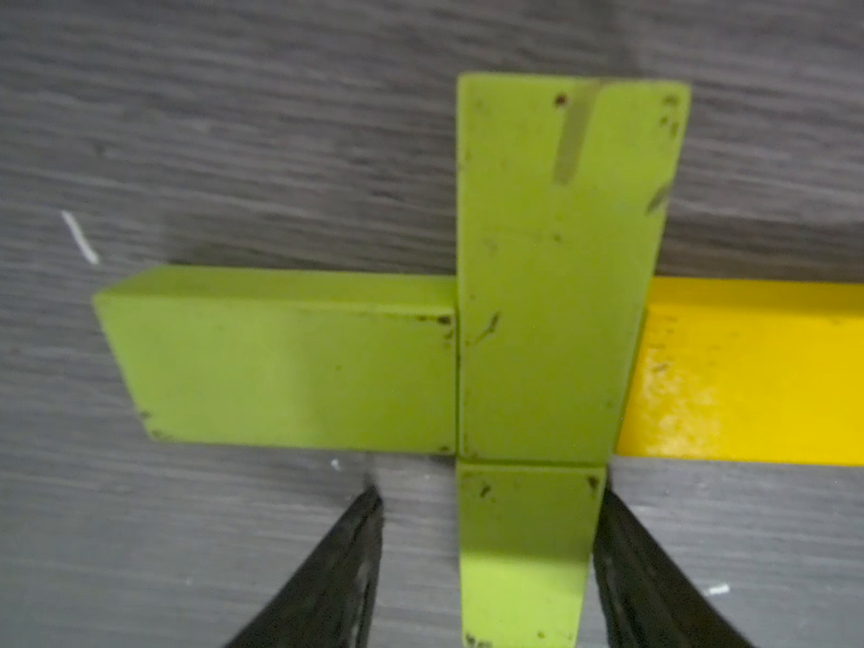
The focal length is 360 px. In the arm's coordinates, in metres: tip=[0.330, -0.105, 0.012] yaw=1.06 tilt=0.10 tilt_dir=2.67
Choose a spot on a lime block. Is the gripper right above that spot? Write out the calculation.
Lime block: at (527, 549)
Going straight down, the gripper lands at: (480, 516)
Offset right in the picture ~ 0.010 m
Offset up in the picture ~ 0.009 m, after correcting for the viewing angle (in raw pixels, the point is below the landing spot)
Picture right, in the arm's axes = (cos(yaw), sin(yaw)) = (cos(1.06), sin(1.06)) = (0.489, 0.872)
Picture up, in the arm's axes = (-sin(yaw), cos(yaw)) = (-0.872, 0.489)
Move = offset right * picture right + offset up * picture up = 0.010 * (0.489, 0.872) + 0.009 * (-0.872, 0.489) = (-0.003, 0.013) m
Goal = tip + move = (0.330, -0.105) + (-0.003, 0.013) = (0.327, -0.092) m
Distance to move = sqrt((-0.003)**2 + 0.013**2) = 0.013 m
Lined up (within 0.02 m)? 0.013 < 0.02, so yes
